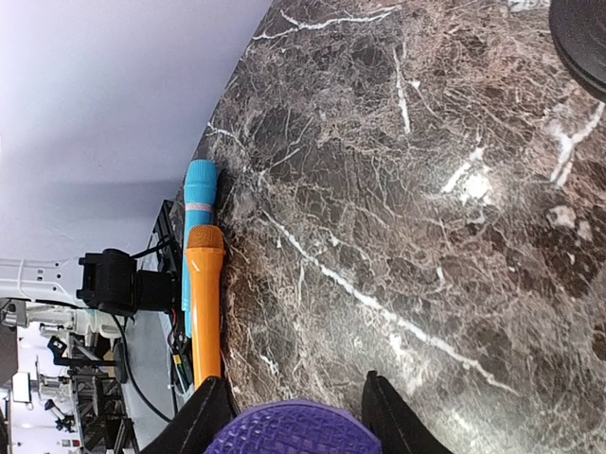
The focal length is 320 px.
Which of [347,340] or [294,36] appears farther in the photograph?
[294,36]

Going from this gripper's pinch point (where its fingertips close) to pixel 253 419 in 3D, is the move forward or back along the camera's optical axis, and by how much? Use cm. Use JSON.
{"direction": "back", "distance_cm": 2.4}

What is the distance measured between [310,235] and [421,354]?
0.138 meters

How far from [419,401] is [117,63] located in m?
0.576

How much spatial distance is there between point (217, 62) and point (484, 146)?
46.3cm

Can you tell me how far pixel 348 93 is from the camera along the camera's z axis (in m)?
0.271

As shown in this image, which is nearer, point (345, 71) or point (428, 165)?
point (428, 165)

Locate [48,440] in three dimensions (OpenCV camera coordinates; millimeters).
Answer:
(-2440, 2112, 2087)

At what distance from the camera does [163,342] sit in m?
0.503

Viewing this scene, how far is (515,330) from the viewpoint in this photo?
142 millimetres

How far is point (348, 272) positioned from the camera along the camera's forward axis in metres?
0.240

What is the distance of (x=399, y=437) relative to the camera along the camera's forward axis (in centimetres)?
6.0

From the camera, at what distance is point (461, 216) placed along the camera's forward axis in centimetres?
18.0

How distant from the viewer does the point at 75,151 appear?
0.471 meters

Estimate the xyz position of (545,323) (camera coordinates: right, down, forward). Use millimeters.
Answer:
(132, 50, 130)

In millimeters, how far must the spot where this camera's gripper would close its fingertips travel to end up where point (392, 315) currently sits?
129

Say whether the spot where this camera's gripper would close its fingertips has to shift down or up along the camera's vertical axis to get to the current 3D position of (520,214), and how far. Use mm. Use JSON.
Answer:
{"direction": "up", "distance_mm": 60}

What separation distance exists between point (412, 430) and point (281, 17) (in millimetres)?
485

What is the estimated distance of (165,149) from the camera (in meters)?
0.551

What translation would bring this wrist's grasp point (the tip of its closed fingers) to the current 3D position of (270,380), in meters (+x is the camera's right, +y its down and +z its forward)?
(-0.023, 0.094, 0.192)

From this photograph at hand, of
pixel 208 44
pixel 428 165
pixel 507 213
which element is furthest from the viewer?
pixel 208 44

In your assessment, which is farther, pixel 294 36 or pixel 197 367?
pixel 294 36

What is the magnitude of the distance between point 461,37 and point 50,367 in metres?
3.983

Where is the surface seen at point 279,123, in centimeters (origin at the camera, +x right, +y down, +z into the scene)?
(-1.6, -11.5, 34.6)

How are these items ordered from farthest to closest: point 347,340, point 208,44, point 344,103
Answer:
point 208,44, point 344,103, point 347,340

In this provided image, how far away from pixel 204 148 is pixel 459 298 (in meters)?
0.441

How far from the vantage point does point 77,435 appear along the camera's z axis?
2349mm
